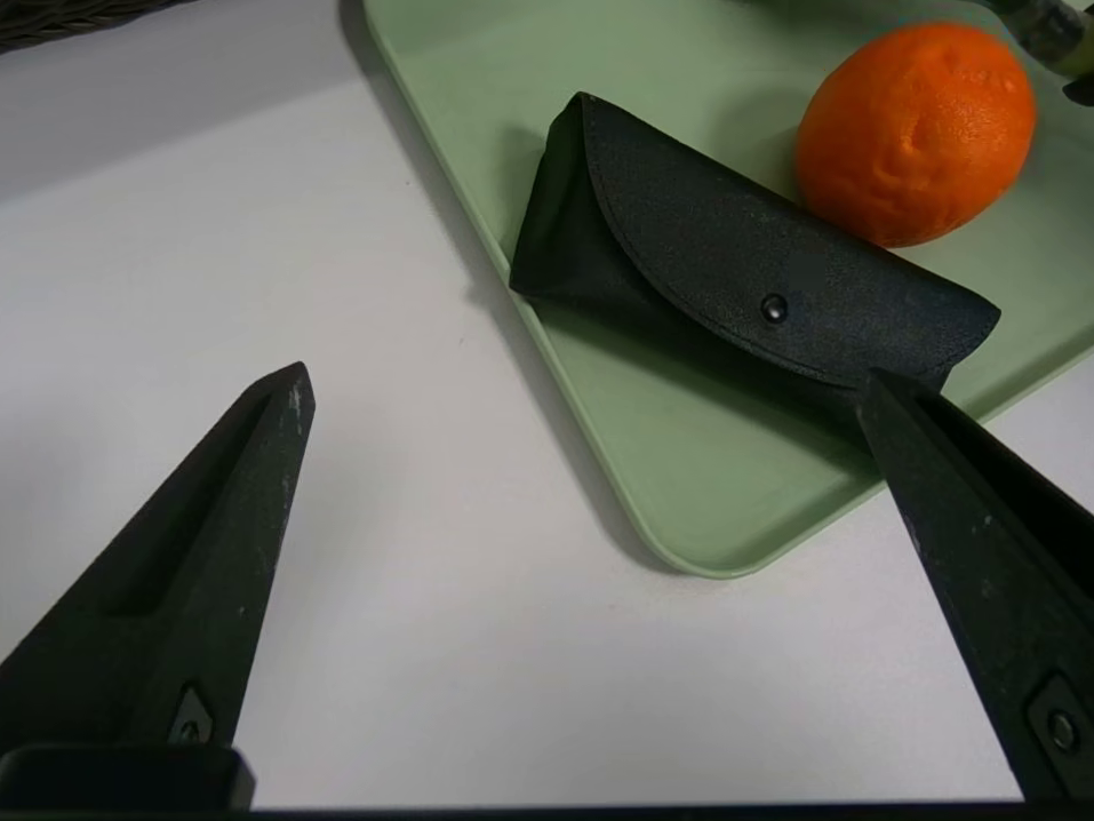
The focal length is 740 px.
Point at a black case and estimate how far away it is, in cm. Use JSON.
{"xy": [667, 247], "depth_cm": 23.8}
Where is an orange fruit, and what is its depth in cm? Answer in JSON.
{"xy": [916, 130], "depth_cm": 23.9}
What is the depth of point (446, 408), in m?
0.255
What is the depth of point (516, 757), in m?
0.238
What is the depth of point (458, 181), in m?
0.261
